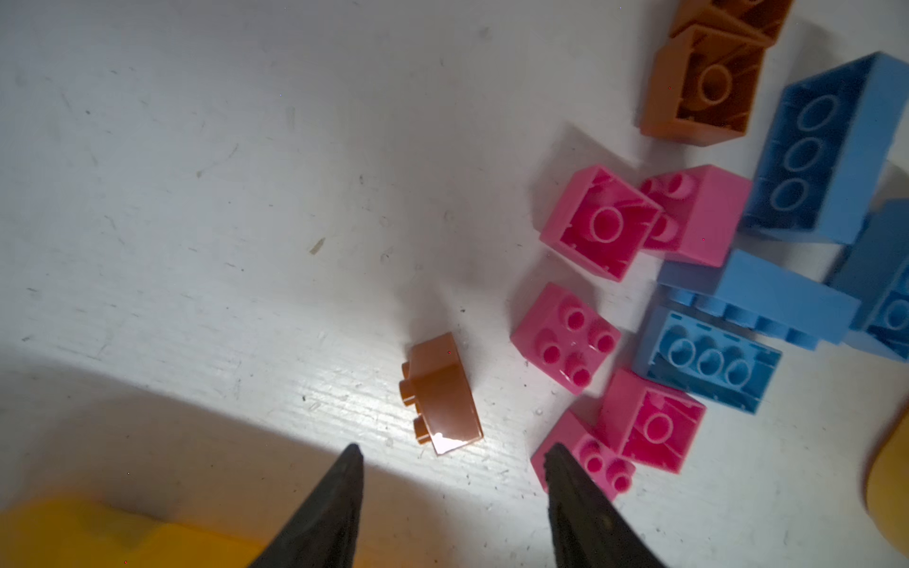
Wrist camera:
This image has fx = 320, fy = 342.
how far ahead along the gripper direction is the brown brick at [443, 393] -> 0.025 meters
